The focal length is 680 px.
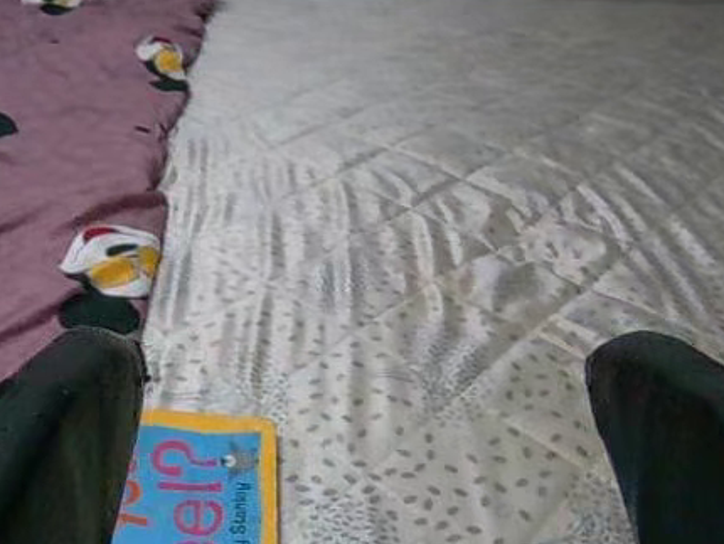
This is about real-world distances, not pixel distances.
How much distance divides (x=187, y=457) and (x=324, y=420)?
96 millimetres

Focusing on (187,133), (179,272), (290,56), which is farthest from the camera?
(290,56)

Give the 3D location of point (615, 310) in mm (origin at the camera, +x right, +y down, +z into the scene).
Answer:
(206, 32, 578)

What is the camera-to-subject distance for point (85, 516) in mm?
75

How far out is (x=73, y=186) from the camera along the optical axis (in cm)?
62.9

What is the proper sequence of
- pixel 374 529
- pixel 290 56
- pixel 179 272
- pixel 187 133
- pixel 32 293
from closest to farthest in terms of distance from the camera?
pixel 374 529 < pixel 32 293 < pixel 179 272 < pixel 187 133 < pixel 290 56

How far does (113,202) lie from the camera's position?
610 millimetres

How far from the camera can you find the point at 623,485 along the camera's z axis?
0.323 feet

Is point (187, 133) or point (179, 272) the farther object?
point (187, 133)

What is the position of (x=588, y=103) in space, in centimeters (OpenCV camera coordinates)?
(30.3, -22.5, 96.5)

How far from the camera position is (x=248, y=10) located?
120.8cm

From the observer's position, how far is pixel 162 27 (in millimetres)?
1003

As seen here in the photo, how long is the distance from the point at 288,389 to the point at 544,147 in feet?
1.648

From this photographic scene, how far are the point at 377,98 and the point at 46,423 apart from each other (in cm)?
89.0

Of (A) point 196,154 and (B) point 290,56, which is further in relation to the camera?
(B) point 290,56

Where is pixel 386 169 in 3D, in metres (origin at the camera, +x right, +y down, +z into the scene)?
(0.025, -0.110, 0.759)

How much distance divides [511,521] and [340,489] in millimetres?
100

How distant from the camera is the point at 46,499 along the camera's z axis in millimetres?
64

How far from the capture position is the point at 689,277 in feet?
2.071

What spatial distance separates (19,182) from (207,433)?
369mm

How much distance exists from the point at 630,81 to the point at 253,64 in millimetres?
548

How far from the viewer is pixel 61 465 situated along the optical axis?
0.222ft

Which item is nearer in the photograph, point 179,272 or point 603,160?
point 179,272
